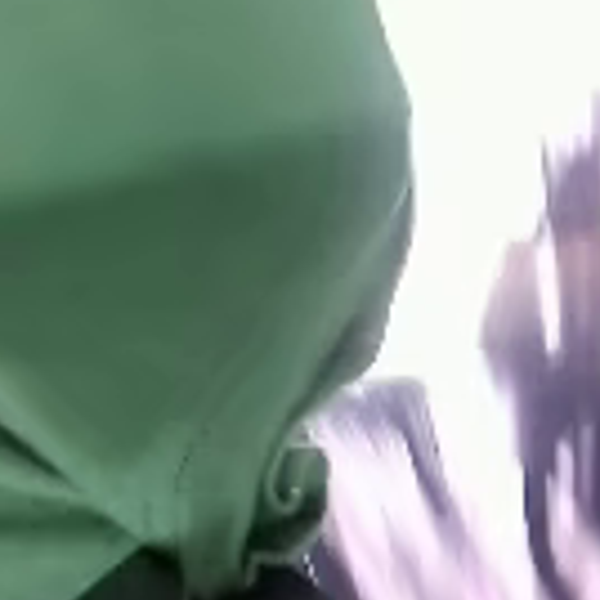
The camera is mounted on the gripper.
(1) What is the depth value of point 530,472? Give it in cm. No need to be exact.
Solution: 31 cm
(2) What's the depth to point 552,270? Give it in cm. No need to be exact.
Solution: 29 cm
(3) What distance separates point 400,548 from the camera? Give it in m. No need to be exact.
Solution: 0.33 m
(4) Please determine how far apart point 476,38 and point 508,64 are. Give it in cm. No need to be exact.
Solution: 1 cm
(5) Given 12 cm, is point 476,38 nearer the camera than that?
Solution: no
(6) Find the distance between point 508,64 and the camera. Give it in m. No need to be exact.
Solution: 0.27 m
